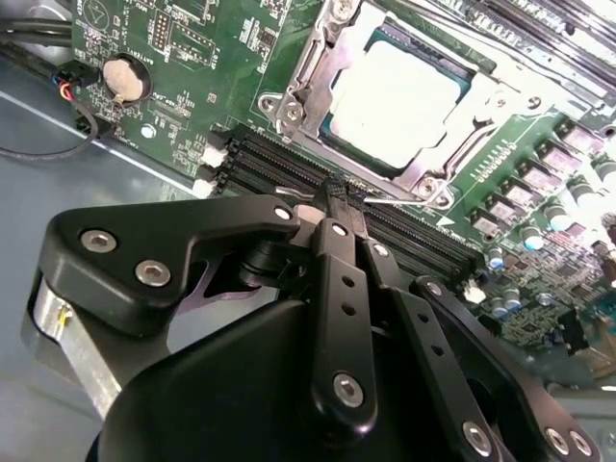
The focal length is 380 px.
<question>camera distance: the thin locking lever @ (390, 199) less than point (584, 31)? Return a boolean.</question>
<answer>False</answer>
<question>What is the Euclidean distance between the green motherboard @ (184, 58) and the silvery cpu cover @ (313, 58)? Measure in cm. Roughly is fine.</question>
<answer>Roughly 6 centimetres.</answer>
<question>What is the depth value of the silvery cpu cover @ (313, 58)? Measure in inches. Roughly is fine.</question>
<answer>It's roughly 6 inches from the lens.</answer>
